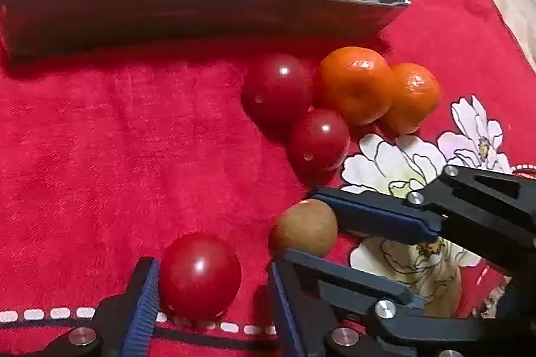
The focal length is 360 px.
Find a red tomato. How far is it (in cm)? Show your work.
Pixel: (199, 274)
Endpoints: (161, 270), (239, 290)
Span in the image = √((239 − 161)² + (290 − 270)²) = 81 px
Physical span ≈ 2.7 cm
Distance = focal length × physical span / span in the image = 360 × 2.7 / 81 = 12.0 cm
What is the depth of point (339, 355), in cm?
7.2
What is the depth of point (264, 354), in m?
0.13
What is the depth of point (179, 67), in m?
0.15
